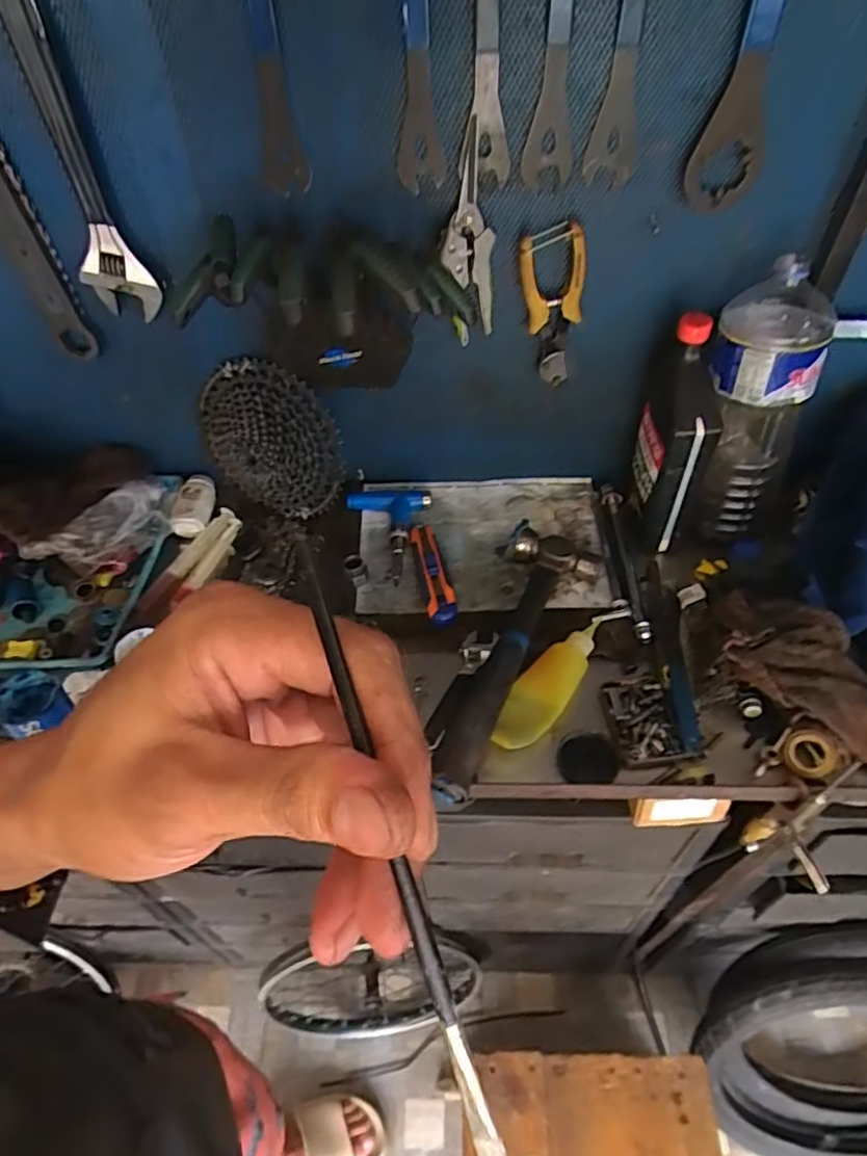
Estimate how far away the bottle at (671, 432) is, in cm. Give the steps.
Opposite edges: (705, 312), (649, 555)
True size parallel to the image plane ~ 26.7 cm
Size in pixels = sqrt((705 - 649)**2 + (555 - 312)**2) = 249 px
Focal length ~ 660 px
Distance from the camera = focal length * true size / size in pixels = 660 * 26.7 / 249 = 70.8 cm
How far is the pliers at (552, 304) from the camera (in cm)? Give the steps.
Opposite edges: (553, 226), (553, 386)
True size parallel to the image plane ~ 16.4 cm
Size in pixels = 386 - 226 = 160 px
Distance from the camera = focal length * true size / size in pixels = 660 * 16.4 / 160 = 67.6 cm
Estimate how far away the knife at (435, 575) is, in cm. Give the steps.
Opposite edges: (422, 524), (445, 625)
True size parallel to the image plane ~ 11.9 cm
Size in pixels = sqrt((445 - 422)**2 + (625 - 524)**2) = 104 px
Distance from the camera = focal length * true size / size in pixels = 660 * 11.9 / 104 = 75.5 cm
